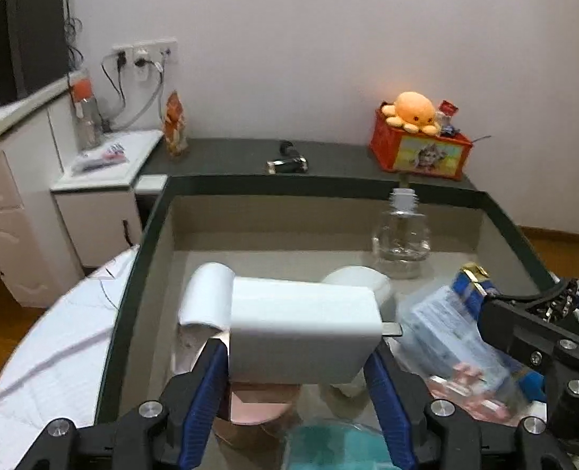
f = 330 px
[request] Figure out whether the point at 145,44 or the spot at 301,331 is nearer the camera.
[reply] spot at 301,331
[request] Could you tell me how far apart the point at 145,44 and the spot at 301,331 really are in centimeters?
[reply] 120.2
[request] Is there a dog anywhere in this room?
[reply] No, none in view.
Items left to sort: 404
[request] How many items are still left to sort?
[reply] There are 404 items left to sort.
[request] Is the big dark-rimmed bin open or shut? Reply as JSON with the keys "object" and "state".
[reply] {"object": "dark-rimmed bin", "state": "open"}
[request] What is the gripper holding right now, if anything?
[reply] It is holding a white, block-shaped object between its two dark fingers.
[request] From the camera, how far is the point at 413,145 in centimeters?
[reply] 102.5
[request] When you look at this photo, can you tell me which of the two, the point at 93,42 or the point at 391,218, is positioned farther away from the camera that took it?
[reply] point at 93,42
